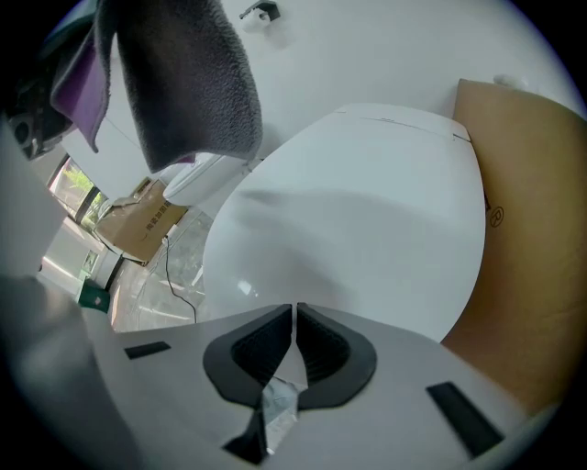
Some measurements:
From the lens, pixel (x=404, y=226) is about 118 mm away.
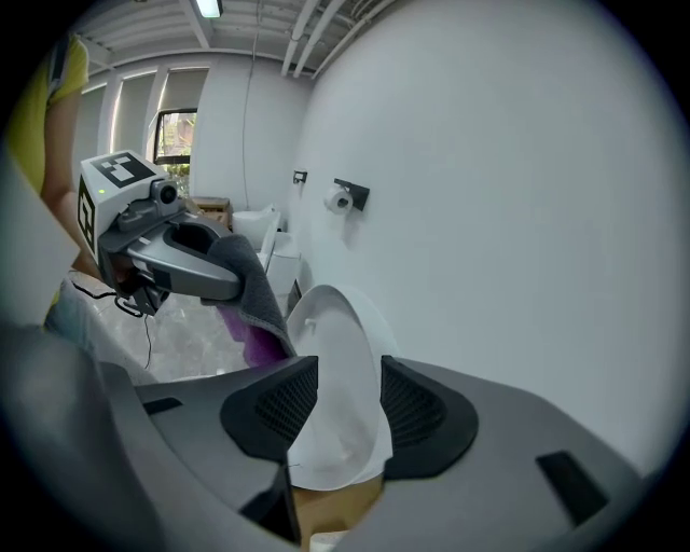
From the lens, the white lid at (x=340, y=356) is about 231 mm away.
